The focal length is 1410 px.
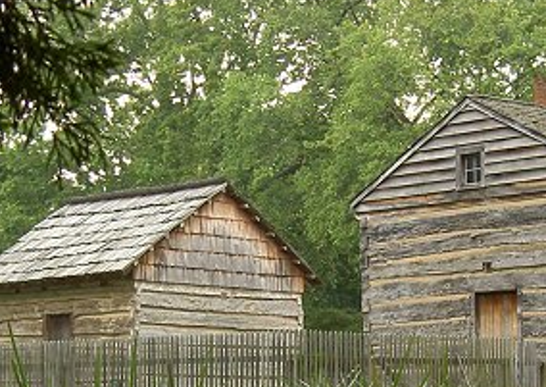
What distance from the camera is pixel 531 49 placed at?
42534 mm

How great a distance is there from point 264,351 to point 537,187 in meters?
7.48

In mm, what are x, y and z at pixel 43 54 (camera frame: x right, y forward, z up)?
(-533, 3305, 320)

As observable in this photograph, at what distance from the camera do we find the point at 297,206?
48.7 metres

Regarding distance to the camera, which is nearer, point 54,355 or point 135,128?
point 54,355

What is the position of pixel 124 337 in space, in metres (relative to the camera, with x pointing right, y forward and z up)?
(-2.87, 27.14, -2.78)

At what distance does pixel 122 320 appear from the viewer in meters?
28.5

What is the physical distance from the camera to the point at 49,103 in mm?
3346

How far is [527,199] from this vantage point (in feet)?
84.6

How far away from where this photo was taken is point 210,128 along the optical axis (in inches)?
1930

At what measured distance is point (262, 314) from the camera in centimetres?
3154

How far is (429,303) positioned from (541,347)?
12.0 ft

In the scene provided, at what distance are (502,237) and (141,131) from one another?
2608 cm

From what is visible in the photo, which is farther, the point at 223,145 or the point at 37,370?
the point at 223,145

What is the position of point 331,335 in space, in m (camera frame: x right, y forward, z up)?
(0.91, 21.77, -2.20)

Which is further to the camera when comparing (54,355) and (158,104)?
(158,104)

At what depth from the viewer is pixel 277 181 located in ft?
159

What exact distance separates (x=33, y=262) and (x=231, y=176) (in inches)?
716

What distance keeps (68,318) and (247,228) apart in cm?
440

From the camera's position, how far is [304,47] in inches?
2009

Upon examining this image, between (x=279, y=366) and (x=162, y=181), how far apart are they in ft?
94.4
